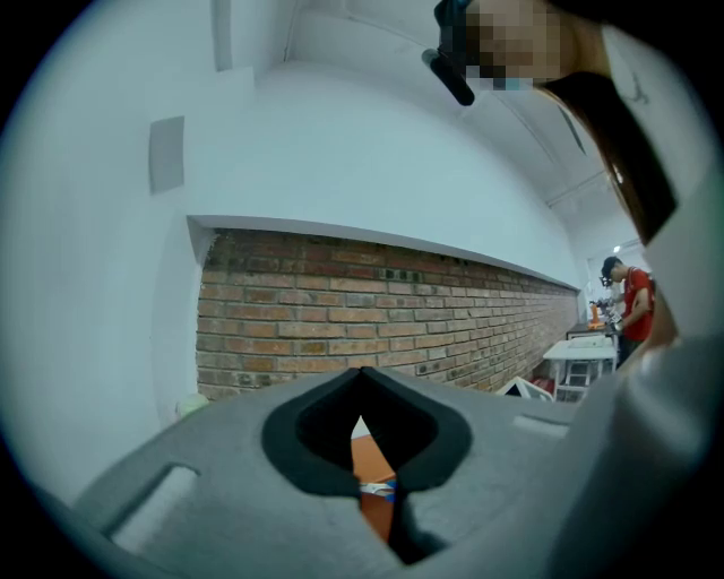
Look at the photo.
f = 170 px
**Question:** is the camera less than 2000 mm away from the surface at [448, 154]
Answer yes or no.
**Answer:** Yes

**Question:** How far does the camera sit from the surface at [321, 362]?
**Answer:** Approximately 570 mm

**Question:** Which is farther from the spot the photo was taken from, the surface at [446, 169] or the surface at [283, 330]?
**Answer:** The surface at [446, 169]

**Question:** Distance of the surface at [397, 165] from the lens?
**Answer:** Approximately 676 mm

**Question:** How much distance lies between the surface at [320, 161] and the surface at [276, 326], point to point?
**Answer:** Approximately 626 mm

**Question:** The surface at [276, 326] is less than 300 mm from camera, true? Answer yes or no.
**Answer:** No

